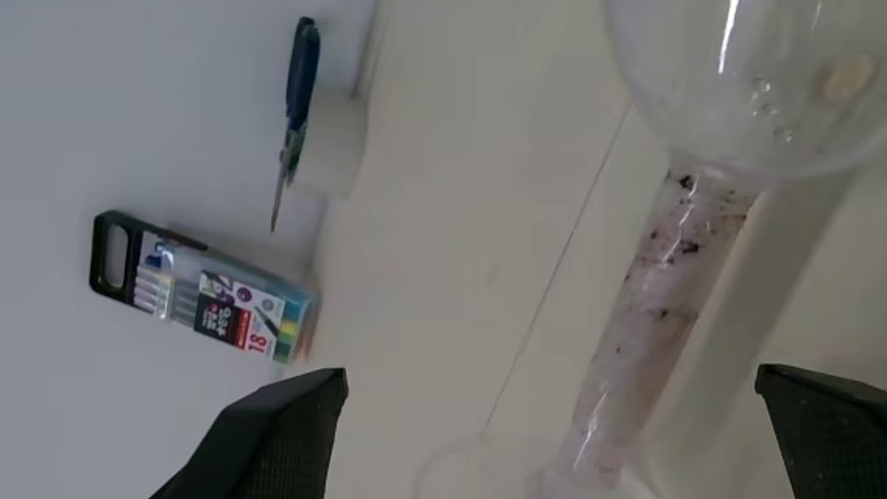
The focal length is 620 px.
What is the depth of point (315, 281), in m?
0.59
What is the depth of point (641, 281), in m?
0.13
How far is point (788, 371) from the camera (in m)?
0.10
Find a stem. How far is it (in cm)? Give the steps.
Position in the image: (697, 215)
Edge pixels: (612, 312), (683, 345)
Size in pixels = sqrt((683 - 612)^2 + (345 - 312)^2) = 78 px
Physical size ≈ 1.7 cm
Depth = focal length * physical size / size in pixels = 620 * 1.7 / 78 = 13.5 cm
